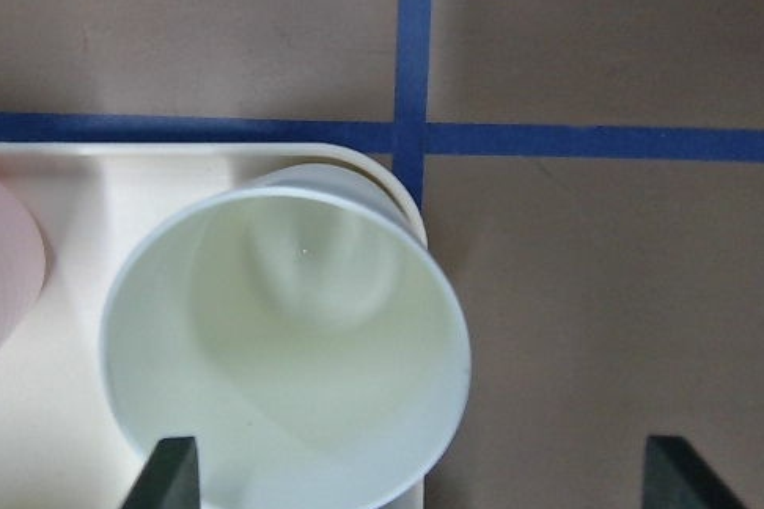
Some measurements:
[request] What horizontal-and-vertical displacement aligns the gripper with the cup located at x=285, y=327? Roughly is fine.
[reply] Shift 0.04 m to the left and 0.00 m up.
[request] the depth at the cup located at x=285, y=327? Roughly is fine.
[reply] I'd say 0.24 m.
